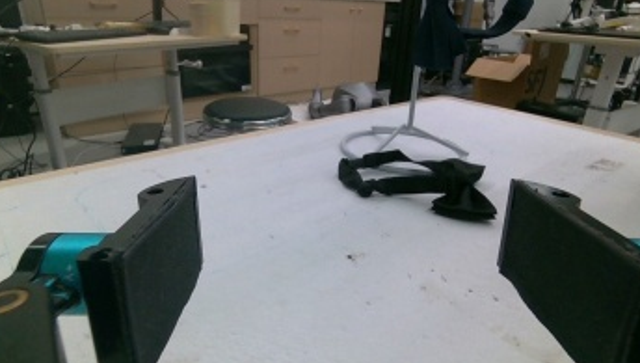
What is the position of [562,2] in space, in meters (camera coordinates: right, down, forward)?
(2.226, -1.639, 3.731)

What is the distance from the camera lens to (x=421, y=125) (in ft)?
1.83

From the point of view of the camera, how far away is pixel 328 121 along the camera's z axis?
549 mm

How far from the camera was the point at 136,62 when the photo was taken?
2.31 metres

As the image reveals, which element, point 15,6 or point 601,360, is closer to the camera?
point 601,360

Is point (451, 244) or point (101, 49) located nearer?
point (451, 244)

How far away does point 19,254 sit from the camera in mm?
248

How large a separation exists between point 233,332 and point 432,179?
0.680 feet

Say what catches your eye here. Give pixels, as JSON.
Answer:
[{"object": "black bow tie", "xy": [423, 181]}]

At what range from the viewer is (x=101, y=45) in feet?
4.07

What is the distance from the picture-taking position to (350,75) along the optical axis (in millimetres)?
3490

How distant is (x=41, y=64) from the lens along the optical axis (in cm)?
145.1

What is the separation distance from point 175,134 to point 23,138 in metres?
0.98

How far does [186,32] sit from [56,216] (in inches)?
60.43

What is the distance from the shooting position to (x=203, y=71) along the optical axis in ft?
8.82

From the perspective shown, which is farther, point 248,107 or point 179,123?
point 179,123

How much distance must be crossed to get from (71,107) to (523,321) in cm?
187.4

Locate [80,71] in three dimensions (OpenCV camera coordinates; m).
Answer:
(-1.314, -0.603, 2.179)
